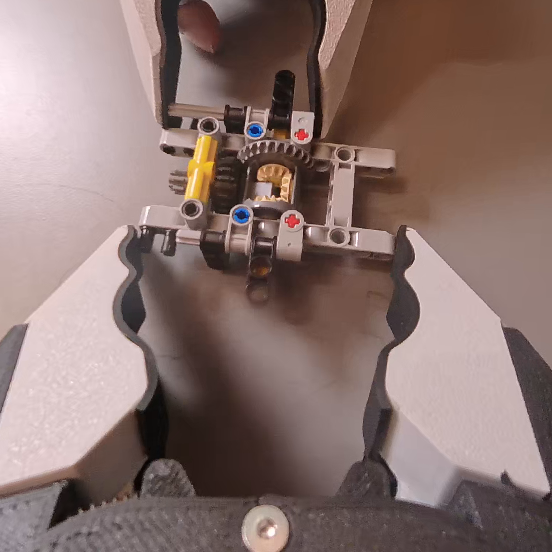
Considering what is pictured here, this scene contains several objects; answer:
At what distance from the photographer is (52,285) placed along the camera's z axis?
0.14 m

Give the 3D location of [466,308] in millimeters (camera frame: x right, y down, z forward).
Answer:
(45, 7, 95)

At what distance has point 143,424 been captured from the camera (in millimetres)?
70

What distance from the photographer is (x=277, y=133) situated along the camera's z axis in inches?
5.51

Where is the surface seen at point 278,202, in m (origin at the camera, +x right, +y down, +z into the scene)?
(0.000, -0.024, 0.127)

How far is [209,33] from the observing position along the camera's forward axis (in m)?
0.16

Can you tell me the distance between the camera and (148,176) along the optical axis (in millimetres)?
156

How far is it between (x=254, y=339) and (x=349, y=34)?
107mm

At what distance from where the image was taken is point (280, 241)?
12.1cm

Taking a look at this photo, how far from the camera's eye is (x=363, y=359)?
0.14 m

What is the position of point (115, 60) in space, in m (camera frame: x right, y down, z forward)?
(-0.071, -0.095, 0.167)

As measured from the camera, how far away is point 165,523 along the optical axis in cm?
5.2

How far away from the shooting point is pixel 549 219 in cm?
15.7
